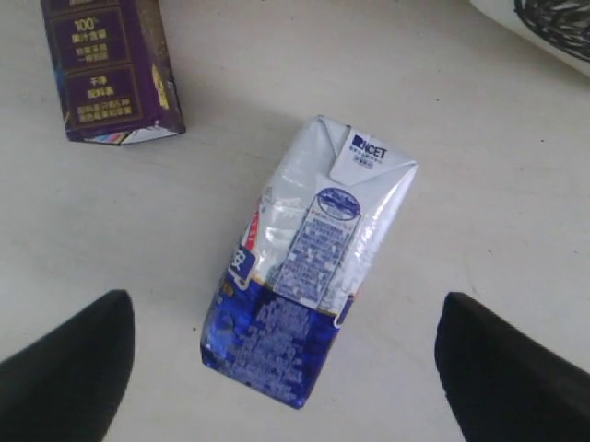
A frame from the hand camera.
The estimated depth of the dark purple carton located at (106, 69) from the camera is 6.3 inches.
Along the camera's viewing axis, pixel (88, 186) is 8.3 inches out.
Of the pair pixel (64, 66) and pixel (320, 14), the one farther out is pixel (320, 14).
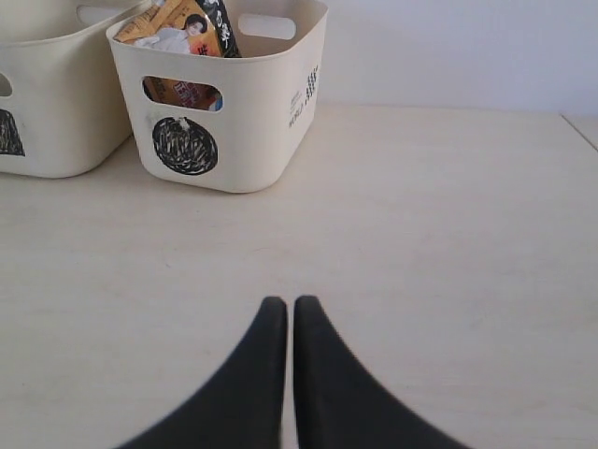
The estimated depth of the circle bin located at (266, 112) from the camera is 16.3 inches.
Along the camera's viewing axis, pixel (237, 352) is 3.4 inches out.
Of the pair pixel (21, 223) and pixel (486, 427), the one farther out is pixel (21, 223).
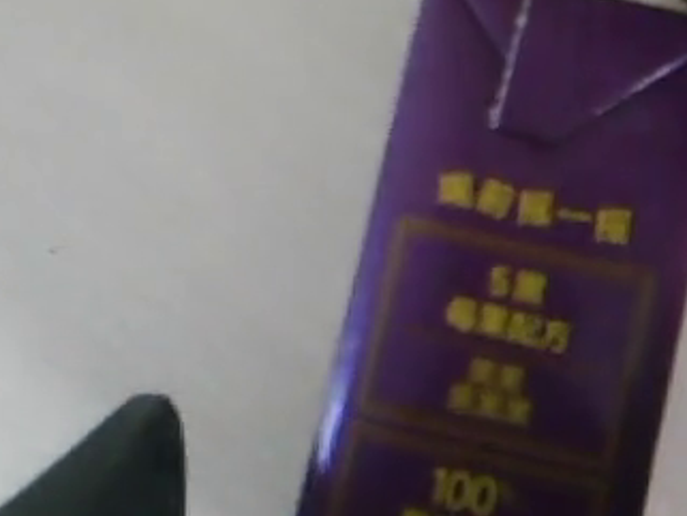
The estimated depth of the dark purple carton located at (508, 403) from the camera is 3.9 inches.
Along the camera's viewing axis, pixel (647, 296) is 3.8 inches out.
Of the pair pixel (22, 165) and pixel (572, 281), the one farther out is pixel (22, 165).
